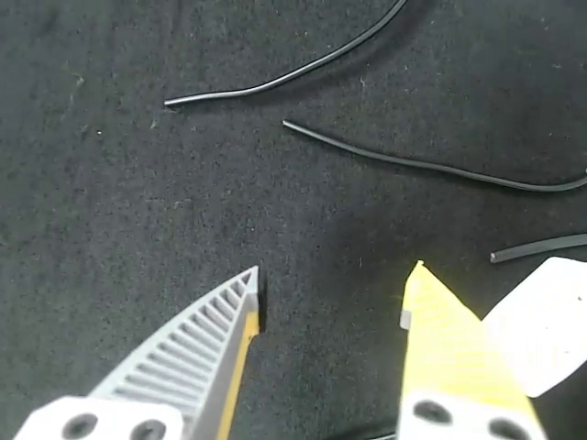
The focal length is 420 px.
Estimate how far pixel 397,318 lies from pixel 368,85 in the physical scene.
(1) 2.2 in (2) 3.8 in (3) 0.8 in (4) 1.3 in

2

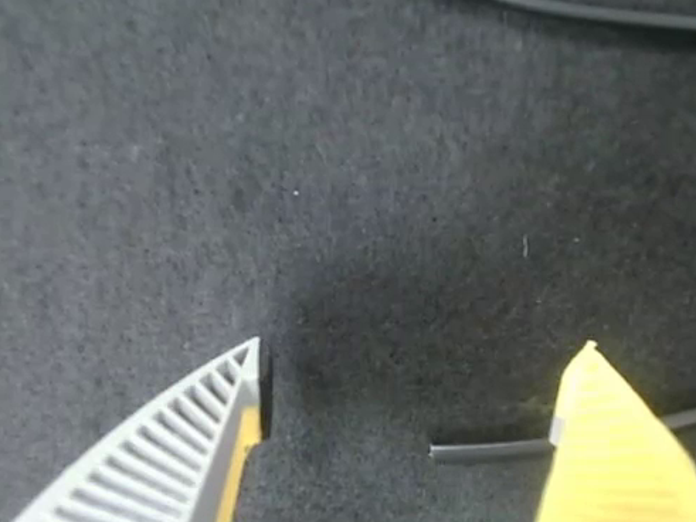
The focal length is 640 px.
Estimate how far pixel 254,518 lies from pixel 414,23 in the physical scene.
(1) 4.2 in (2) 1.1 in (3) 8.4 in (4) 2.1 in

1

